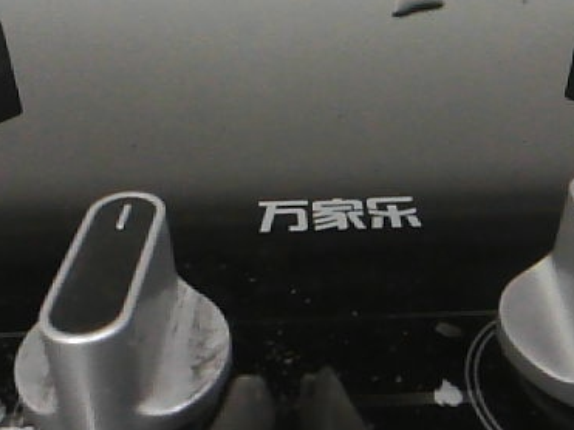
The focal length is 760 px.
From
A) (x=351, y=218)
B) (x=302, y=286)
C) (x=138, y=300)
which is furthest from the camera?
(x=351, y=218)

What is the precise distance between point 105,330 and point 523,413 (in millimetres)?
91

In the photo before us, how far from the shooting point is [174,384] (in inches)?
5.79

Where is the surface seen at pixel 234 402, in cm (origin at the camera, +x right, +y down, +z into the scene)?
(-0.7, 2.5, 10.0)

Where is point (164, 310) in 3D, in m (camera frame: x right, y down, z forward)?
(-0.025, 0.019, 0.153)

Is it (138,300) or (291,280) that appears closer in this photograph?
(138,300)

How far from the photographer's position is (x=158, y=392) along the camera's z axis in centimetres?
14.5

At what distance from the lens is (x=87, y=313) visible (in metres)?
0.13

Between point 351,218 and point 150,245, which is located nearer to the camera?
point 150,245

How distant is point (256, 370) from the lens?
0.18m

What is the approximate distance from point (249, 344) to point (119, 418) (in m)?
0.05

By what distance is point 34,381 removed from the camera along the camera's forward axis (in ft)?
0.49

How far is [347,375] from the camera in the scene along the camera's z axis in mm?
174

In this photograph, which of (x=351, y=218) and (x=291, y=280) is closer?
(x=291, y=280)

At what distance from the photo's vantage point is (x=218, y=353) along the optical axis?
0.15 metres

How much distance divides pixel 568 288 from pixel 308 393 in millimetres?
69

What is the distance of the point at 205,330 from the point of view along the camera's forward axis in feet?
0.52

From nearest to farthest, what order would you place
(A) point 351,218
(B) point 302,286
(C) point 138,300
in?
1. (C) point 138,300
2. (B) point 302,286
3. (A) point 351,218

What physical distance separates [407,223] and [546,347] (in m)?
0.08

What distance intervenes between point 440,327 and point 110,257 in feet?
0.28

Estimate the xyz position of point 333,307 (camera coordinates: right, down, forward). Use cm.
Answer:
(1.2, 2.4, 19.5)

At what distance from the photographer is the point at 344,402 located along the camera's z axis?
4.01 inches

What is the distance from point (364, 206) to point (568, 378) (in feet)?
0.33
